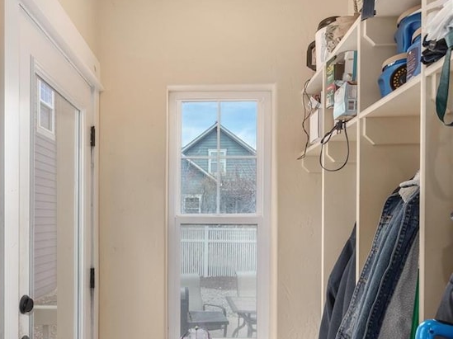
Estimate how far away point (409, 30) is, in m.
1.175
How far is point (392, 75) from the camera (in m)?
1.212
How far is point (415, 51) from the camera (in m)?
1.063
